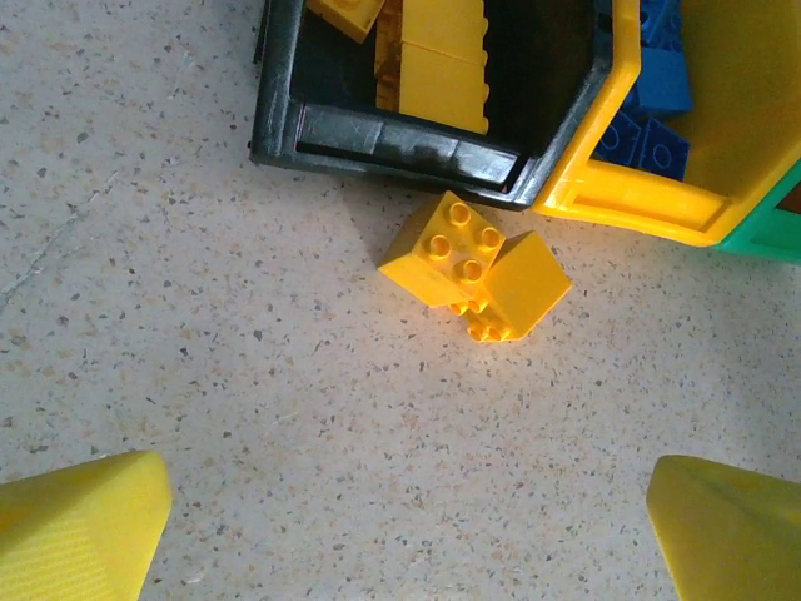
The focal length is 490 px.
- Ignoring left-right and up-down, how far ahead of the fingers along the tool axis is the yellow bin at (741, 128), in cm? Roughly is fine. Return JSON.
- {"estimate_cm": 19}
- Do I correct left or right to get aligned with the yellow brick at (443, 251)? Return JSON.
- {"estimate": "right"}
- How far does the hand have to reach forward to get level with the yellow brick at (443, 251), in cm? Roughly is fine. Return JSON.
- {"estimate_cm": 11}
